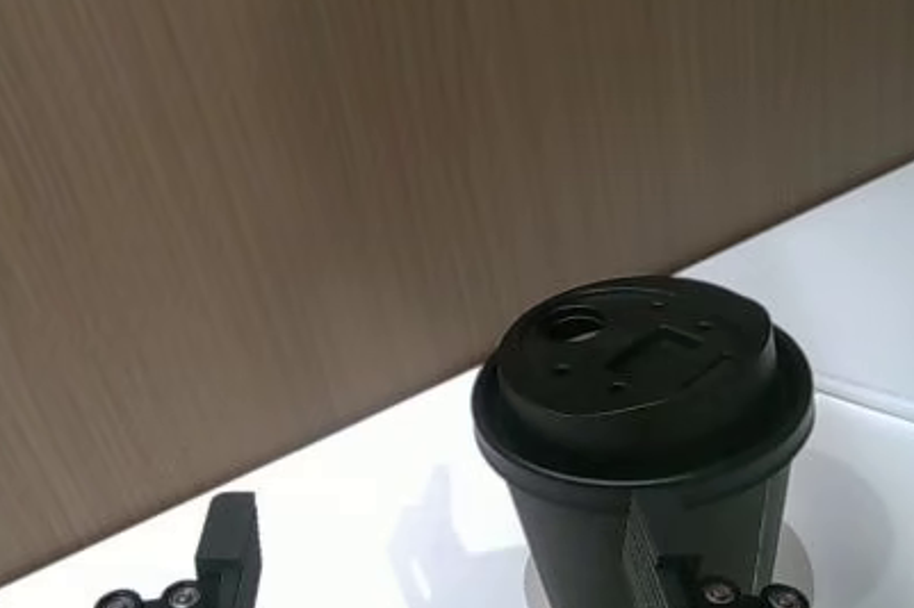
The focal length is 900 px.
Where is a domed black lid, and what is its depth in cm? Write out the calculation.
Position in the image: (653, 379)
Edges: (479, 381), (810, 381)
Apparent size = 810 - 479 = 331 px
Actual size ≈ 8.0 cm
Depth = focal length * actual size / apparent size = 900 * 8.0 / 331 = 21.8 cm
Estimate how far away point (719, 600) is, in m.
0.15
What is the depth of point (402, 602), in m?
0.32
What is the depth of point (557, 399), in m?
0.21
